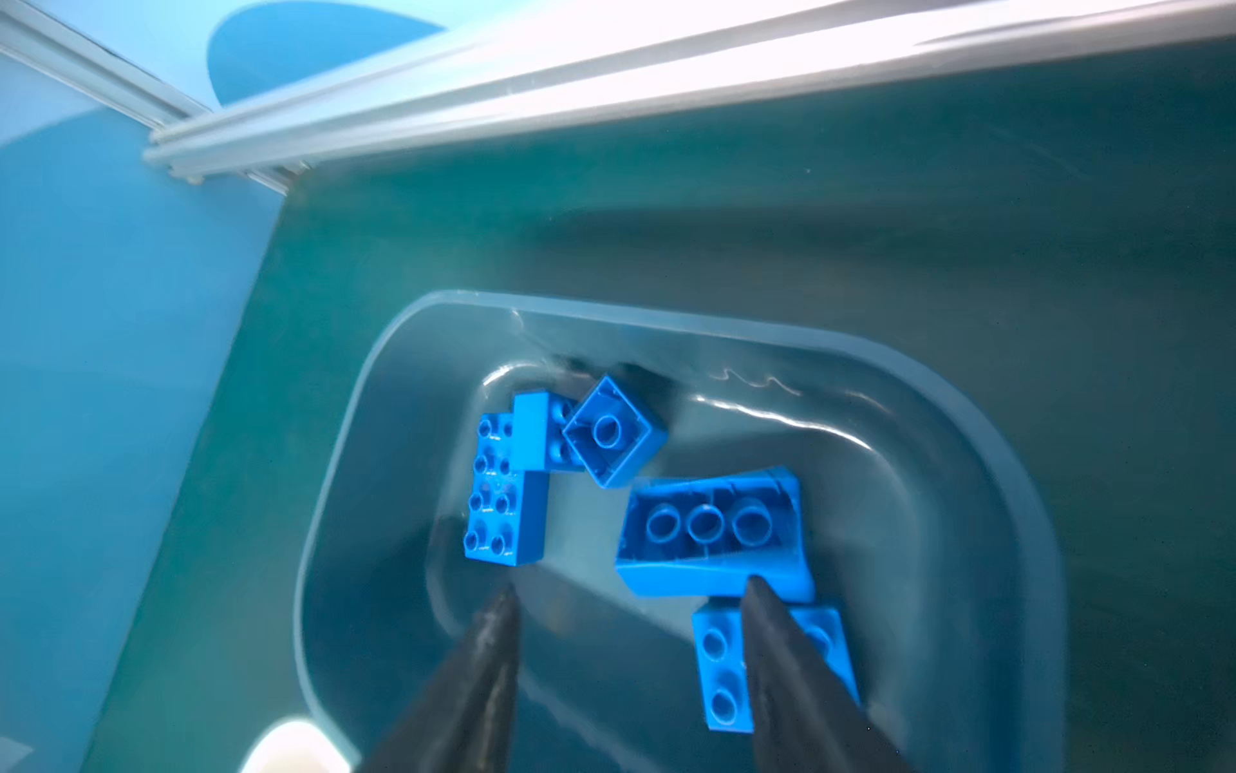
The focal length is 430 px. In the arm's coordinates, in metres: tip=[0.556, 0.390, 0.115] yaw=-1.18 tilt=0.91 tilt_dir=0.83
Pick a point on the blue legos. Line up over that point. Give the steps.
Blue legos: at (715, 529)
Spot straight below the gripper: (703, 572)
Error right in the image ≈ 0.003 m
Error up in the image ≈ 0.013 m
Image right, in the arm's axes = (cos(yaw), sin(yaw)) = (cos(-1.18), sin(-1.18)) = (0.381, -0.925)
Image up, in the arm's axes = (-sin(yaw), cos(yaw)) = (0.925, 0.381)
Move = error right * image right + error up * image up = 0.003 * (0.381, -0.925) + 0.013 * (0.925, 0.381) = (0.013, 0.002) m
New position = tip + move = (0.556, 0.390) + (0.013, 0.002) = (0.569, 0.392) m
Length of the move = sqrt(0.013^2 + 0.002^2) = 0.013 m
Lined up already (within 0.02 m)? 0.013 < 0.02, so yes
